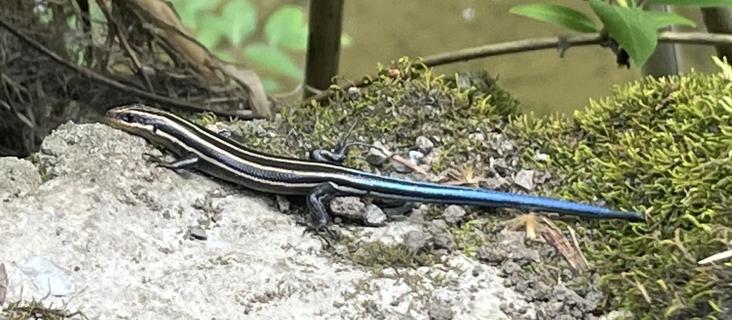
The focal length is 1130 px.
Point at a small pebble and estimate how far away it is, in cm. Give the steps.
Location: (48, 277)
Opposite edges: (25, 261), (73, 292)
Size in the image = √((73 − 25)² + (292 − 261)²) = 57 px
Real size ≈ 1.5 cm
Distance from the camera = focal length × real size / size in the image = 1130 × 1.5 / 57 = 29.7 cm
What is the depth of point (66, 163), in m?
0.337
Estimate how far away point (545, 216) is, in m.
0.336
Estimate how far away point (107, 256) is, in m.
0.307
